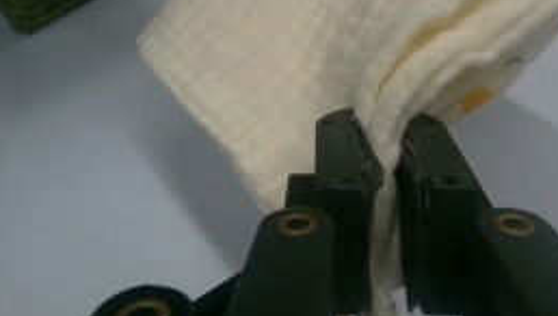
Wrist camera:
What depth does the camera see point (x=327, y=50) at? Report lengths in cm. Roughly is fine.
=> 13 centimeters
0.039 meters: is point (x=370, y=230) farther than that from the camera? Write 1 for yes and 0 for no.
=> 1
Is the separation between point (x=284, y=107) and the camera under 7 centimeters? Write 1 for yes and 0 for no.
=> 0
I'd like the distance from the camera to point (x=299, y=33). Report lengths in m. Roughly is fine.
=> 0.14 meters
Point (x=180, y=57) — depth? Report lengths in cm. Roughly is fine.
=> 16 centimeters
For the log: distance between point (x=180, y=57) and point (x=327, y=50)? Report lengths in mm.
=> 56 millimeters
